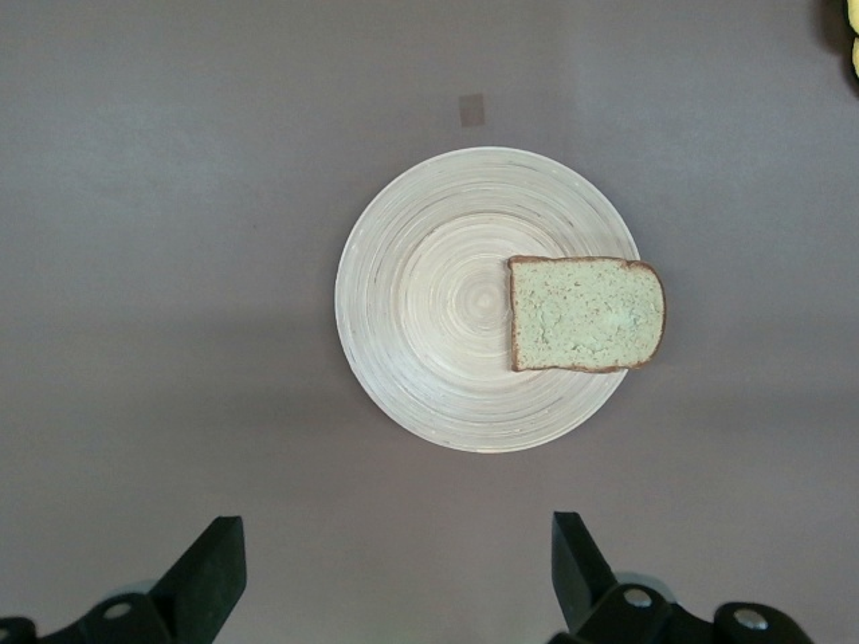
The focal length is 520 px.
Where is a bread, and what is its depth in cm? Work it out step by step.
Pixel: (588, 314)
Edges: (513, 313), (665, 316)
Size in pixels = sqrt((665 - 513)^2 + (316 - 313)^2) = 152 px
Physical size: about 14.0 cm
Depth = focal length * physical size / size in pixels = 520 * 14.0 / 152 = 47.9 cm
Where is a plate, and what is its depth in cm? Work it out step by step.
Pixel: (422, 298)
Edges: (466, 450), (501, 148)
Size in pixels = sqrt((501 - 466)^2 + (450 - 148)^2) = 304 px
Physical size: about 30.5 cm
Depth = focal length * physical size / size in pixels = 520 * 30.5 / 304 = 52.2 cm
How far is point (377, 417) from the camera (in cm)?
58.2
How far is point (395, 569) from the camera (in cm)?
61.0
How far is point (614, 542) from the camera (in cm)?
58.7
